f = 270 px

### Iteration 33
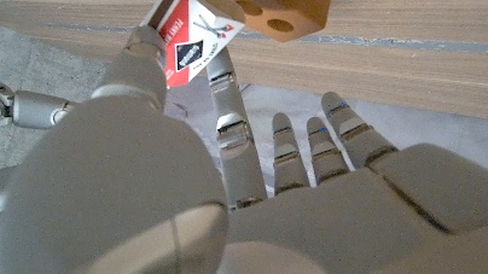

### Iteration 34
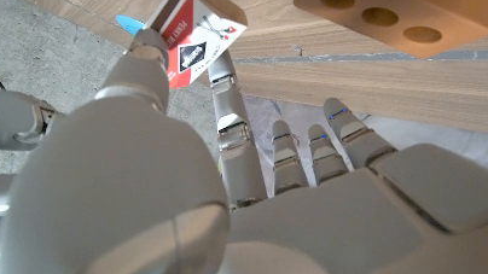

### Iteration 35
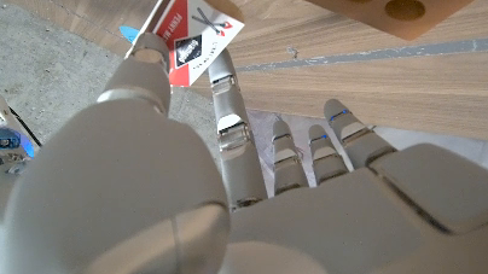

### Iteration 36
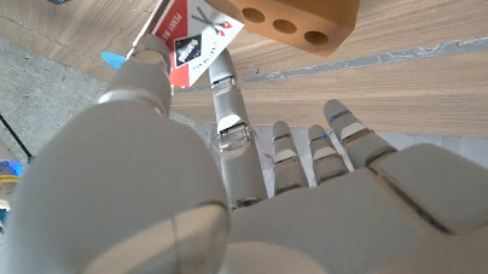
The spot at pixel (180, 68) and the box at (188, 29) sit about 0.9 inches from each other.
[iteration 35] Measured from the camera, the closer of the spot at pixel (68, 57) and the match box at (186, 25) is the match box at (186, 25).
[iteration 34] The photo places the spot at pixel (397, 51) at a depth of 10.5 inches.
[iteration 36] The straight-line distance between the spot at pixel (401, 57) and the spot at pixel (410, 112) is 6.2 inches.
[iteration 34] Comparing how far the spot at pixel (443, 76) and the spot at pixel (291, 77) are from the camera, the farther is the spot at pixel (291, 77).
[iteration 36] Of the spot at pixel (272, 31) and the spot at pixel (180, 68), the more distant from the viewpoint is the spot at pixel (272, 31).
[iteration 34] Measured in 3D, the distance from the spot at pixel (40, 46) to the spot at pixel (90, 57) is 4.6 inches.
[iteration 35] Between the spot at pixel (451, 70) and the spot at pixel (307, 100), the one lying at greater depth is the spot at pixel (307, 100).
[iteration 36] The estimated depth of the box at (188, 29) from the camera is 4.9 inches.
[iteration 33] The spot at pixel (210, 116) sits 26.3 inches from the camera.
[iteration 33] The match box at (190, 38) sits 4.8 inches from the camera.
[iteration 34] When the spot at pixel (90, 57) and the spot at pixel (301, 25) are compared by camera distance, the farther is the spot at pixel (90, 57).
